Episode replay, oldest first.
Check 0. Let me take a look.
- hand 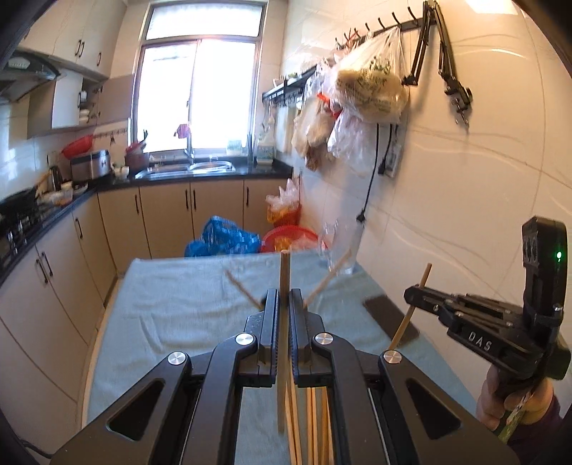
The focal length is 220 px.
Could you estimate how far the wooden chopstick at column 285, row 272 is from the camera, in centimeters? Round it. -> 12 cm.
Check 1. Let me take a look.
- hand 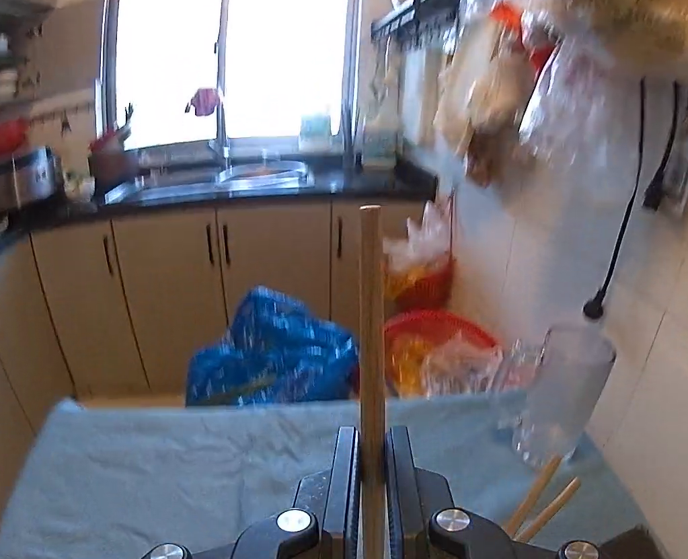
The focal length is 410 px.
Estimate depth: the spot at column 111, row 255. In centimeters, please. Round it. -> 125 cm.
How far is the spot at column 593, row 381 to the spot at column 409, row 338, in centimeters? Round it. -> 57 cm.
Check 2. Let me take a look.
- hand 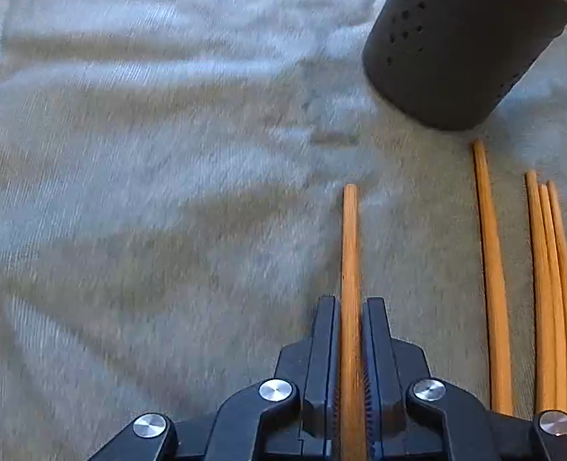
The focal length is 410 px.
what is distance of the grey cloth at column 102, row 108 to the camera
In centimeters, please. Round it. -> 15 cm.
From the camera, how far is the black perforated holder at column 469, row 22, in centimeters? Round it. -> 13 cm.
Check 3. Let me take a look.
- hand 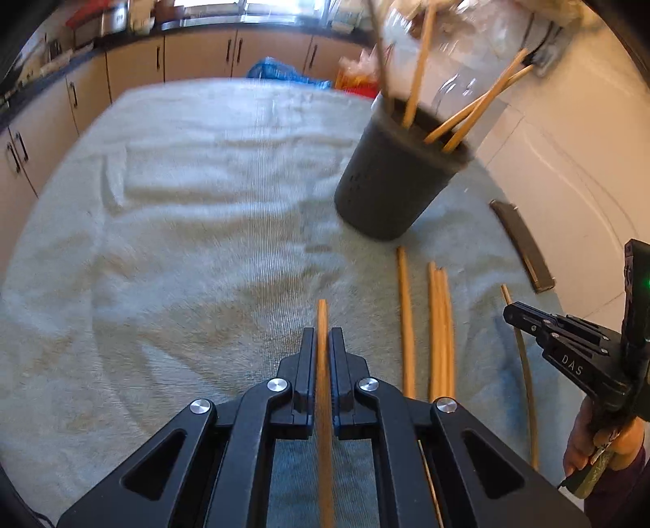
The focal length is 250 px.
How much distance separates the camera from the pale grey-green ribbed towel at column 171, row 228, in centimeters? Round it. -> 16 cm.
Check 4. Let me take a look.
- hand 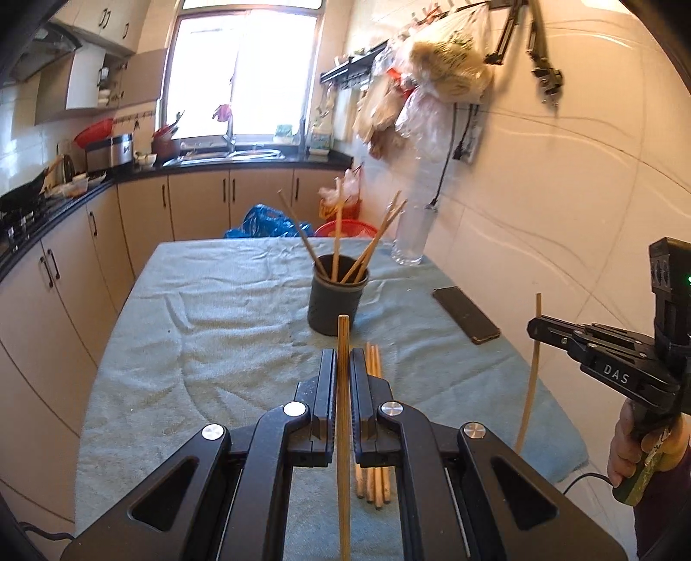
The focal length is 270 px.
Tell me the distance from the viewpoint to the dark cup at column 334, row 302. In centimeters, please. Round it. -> 37 cm.
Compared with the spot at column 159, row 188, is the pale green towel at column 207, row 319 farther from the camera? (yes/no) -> No.
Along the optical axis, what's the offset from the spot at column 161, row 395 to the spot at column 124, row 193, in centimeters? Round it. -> 81 cm.
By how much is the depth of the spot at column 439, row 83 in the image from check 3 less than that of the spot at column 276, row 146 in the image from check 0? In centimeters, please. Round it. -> 112 cm.
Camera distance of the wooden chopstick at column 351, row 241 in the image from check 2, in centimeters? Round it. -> 14 cm.
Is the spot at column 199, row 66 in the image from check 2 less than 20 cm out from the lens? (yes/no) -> Yes.
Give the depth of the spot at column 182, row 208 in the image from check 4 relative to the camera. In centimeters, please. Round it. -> 127 cm.
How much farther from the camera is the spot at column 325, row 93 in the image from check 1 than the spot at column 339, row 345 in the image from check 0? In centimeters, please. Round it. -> 166 cm.
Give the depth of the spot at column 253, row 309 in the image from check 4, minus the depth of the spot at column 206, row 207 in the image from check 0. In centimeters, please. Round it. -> -101 cm.
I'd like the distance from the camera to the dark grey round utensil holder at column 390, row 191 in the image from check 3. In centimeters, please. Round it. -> 16 cm.
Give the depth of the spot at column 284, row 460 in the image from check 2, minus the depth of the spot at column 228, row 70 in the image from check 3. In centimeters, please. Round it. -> -81 cm.
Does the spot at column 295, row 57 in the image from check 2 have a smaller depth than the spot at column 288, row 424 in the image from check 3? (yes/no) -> No.
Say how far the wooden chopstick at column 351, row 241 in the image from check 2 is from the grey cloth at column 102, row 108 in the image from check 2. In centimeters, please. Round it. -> 11 cm.
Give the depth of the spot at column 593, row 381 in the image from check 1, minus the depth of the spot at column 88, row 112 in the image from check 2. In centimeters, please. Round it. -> 20 cm.
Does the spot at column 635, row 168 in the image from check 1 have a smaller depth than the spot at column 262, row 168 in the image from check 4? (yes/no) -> Yes.
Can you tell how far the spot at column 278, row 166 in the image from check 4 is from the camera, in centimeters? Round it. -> 135 cm.
